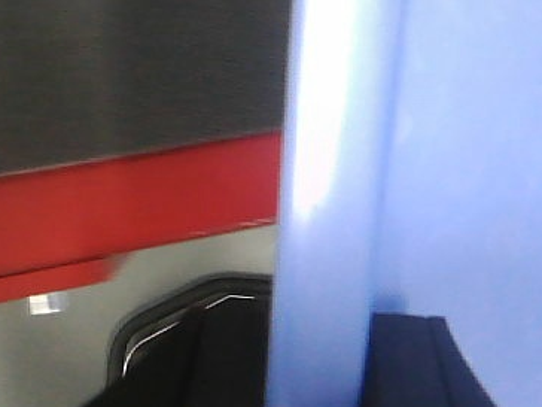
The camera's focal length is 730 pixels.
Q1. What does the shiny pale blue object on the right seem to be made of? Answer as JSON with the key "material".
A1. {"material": "plastic"}

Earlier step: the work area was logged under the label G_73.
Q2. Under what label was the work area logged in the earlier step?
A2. The work area was logged under the label G_73.

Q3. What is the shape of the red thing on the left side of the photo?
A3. It is a long, straight strip.

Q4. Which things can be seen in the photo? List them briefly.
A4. Dark grey panel, red strip, pale blue object, black gripper parts, grey surface

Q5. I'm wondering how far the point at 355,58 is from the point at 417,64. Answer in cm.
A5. 4.0

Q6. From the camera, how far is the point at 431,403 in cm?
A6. 9.4

